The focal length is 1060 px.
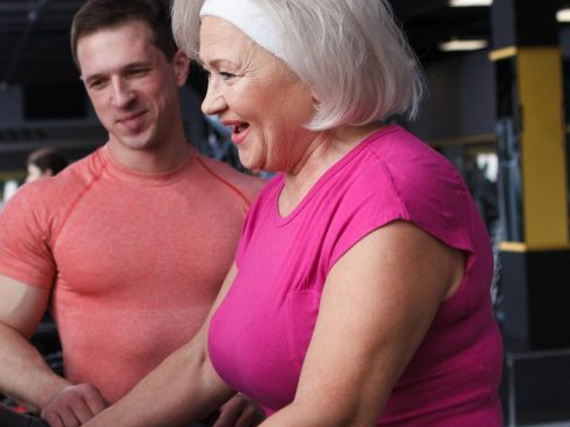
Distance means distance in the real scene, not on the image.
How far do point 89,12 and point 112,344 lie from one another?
23.5 inches

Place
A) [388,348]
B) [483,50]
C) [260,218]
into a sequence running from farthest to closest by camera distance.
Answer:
[483,50]
[260,218]
[388,348]

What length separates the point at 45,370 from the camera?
1.85m

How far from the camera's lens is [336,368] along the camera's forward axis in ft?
3.38

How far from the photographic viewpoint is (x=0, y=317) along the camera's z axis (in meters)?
2.00

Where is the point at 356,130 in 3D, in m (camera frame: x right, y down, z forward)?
(0.08, -0.10, 1.26)

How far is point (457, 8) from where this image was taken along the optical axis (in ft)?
47.4

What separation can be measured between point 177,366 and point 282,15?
20.7 inches

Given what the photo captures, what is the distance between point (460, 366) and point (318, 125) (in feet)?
1.03

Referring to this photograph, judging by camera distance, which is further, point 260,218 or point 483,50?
point 483,50

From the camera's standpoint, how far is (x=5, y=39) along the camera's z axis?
51.5 ft

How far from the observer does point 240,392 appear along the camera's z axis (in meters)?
1.45

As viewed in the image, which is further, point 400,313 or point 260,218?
point 260,218

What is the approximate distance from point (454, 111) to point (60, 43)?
698 centimetres

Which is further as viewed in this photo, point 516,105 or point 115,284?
point 516,105

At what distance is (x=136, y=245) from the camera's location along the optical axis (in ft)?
6.24

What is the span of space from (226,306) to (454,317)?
0.97 ft

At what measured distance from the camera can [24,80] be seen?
844 inches

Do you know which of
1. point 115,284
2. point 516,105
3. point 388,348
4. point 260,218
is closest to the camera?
point 388,348

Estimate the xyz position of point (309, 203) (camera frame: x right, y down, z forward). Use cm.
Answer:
(3, -1, 122)

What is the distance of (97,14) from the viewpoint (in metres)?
1.87

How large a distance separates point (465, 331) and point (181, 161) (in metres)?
0.93

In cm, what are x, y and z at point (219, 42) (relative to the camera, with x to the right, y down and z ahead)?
(-8, -20, 123)
